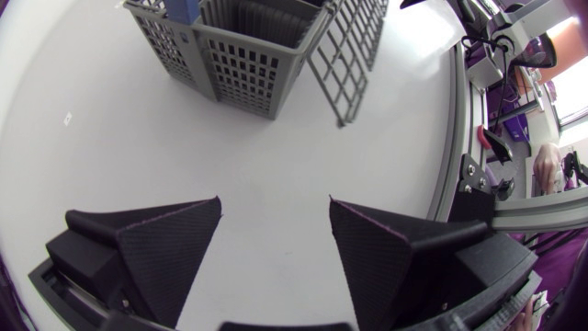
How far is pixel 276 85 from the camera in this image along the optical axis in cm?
13.6

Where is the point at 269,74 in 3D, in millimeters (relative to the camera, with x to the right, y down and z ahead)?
(-10, -48, 127)

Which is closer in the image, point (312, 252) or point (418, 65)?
point (312, 252)

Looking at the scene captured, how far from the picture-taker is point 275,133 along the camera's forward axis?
0.697 ft

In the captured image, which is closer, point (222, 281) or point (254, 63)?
point (254, 63)

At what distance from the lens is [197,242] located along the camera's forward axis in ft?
0.258

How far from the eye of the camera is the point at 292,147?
0.696 ft

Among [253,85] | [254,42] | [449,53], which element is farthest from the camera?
[449,53]

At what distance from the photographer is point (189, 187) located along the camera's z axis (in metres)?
0.189

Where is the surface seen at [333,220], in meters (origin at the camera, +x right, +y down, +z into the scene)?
(0.025, 0.036, 0.100)

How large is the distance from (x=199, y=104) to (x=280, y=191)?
12.5 cm

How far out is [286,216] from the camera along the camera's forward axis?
7.75 inches

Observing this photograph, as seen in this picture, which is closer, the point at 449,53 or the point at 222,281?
the point at 222,281

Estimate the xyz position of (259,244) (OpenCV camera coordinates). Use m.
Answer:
(-0.025, 0.092, 0.188)

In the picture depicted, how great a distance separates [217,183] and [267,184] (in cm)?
5.0

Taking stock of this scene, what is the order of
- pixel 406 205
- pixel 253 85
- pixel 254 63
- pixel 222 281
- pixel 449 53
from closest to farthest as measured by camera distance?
pixel 254 63 < pixel 253 85 < pixel 222 281 < pixel 406 205 < pixel 449 53

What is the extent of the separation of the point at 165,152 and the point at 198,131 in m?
0.043

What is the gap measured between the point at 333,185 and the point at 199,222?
15.6 cm

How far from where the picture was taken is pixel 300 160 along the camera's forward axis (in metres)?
0.211

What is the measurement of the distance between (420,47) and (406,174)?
0.243 m

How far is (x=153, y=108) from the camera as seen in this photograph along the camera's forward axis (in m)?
0.199

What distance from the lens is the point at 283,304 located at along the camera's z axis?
0.176 meters

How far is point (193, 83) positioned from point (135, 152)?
10.0 centimetres
